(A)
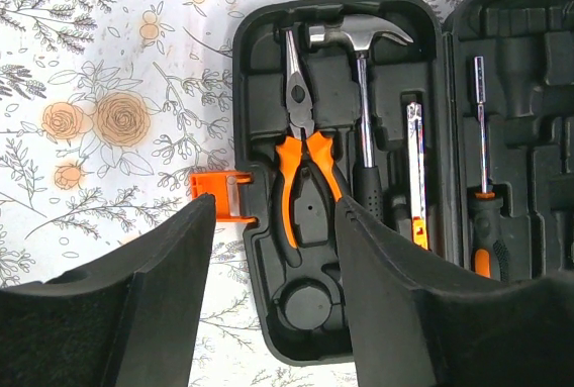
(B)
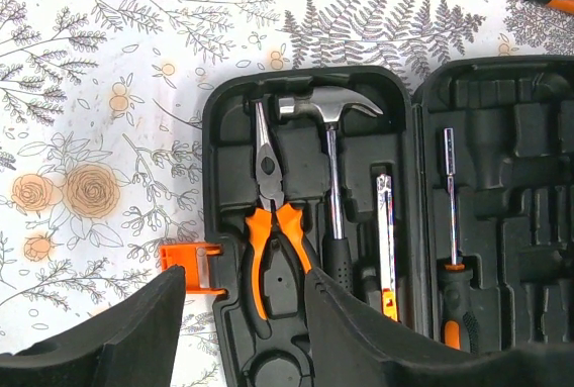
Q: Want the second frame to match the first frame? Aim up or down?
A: down
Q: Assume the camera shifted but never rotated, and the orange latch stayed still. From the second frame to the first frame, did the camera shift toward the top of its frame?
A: no
